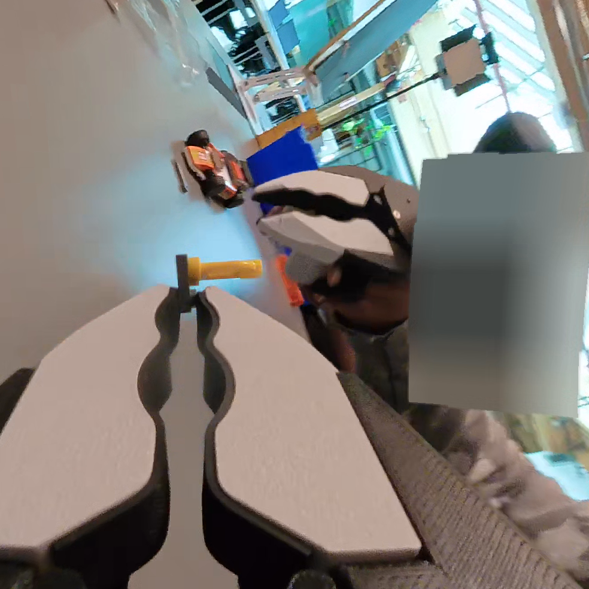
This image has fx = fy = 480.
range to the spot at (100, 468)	6.7 centimetres.
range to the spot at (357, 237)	33.2 centimetres.
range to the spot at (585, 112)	508.7 centimetres.
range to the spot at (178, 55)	50.2 centimetres.
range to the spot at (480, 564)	6.7 centimetres.
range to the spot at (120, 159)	27.4 centimetres.
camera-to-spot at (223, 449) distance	7.6 centimetres.
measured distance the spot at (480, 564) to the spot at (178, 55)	53.9 centimetres.
